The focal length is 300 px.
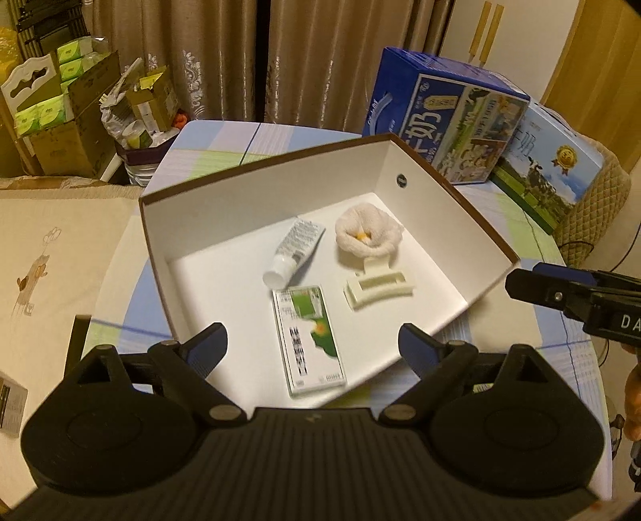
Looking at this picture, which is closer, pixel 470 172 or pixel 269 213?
pixel 269 213

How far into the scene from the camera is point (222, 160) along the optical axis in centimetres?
48.8

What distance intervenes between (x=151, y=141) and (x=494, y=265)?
1031 mm

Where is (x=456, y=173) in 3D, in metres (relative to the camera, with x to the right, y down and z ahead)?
(0.269, -0.152, 0.502)

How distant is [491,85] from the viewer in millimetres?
346

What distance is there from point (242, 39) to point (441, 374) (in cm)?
147.2

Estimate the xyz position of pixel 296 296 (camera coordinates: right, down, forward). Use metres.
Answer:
(-0.018, 0.045, 0.319)

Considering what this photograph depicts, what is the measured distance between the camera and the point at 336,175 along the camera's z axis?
400mm

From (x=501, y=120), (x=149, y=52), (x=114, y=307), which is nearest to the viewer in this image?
(x=114, y=307)

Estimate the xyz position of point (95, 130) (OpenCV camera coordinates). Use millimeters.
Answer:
(-783, -444, 791)

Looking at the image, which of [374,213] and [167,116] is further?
[167,116]

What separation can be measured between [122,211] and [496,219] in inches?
37.31

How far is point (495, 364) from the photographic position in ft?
0.260

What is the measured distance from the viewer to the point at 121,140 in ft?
2.695

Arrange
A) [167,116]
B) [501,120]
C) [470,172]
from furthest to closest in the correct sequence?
[167,116] > [470,172] > [501,120]

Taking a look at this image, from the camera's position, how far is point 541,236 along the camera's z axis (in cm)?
48.9

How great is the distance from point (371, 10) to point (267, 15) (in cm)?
47.6

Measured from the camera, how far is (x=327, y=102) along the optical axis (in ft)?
4.468

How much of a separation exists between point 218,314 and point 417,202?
30.4cm

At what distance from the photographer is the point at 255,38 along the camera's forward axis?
1.090 metres

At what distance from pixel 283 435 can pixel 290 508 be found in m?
0.019

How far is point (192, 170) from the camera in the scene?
465 mm

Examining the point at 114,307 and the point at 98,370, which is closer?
the point at 98,370
